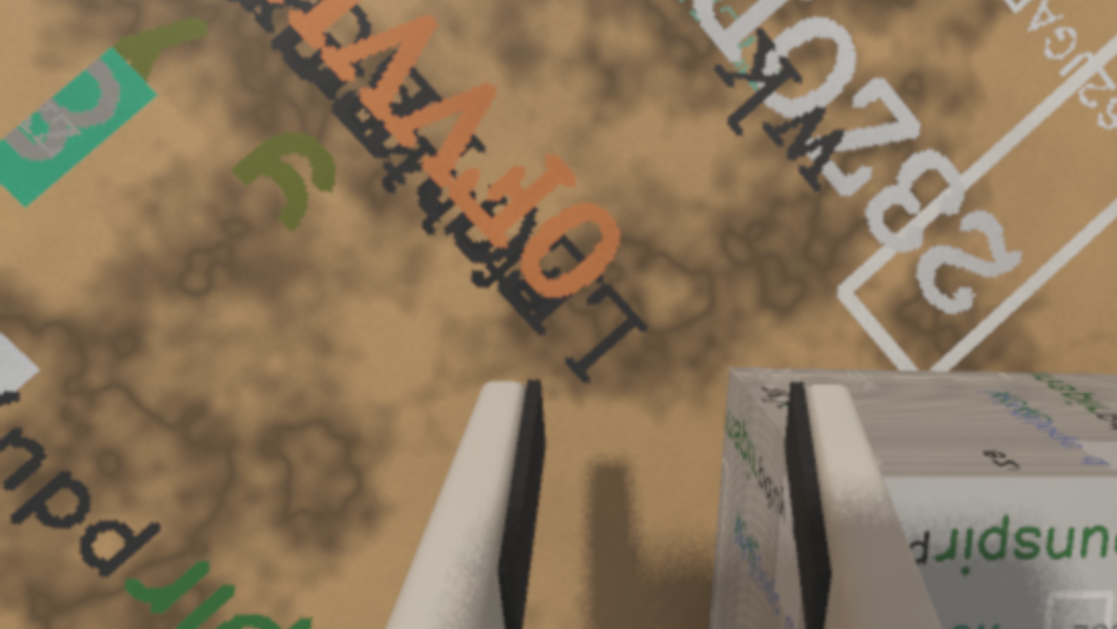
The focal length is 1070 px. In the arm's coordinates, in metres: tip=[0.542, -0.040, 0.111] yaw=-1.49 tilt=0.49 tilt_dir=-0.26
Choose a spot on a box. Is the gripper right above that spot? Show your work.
Box: at (1030, 511)
Going straight down, the gripper lands at: (599, 287)
Error right in the image: about 0.055 m
Error up in the image: about -0.023 m
Image right, in the arm's axes = (cos(yaw), sin(yaw)) = (cos(-1.49), sin(-1.49)) = (0.081, -0.997)
Image up, in the arm's axes = (-sin(yaw), cos(yaw)) = (0.997, 0.081)
Move = error right * image right + error up * image up = 0.055 * (0.081, -0.997) + (-0.023) * (0.997, 0.081) = (-0.018, -0.057) m
Goal = tip + move = (0.542, -0.040) + (-0.018, -0.057) = (0.524, -0.097) m
Distance to move = sqrt((-0.018)^2 + (-0.057)^2) = 0.060 m
Lined up (within 0.02 m)? 0.060 >= 0.02, so no
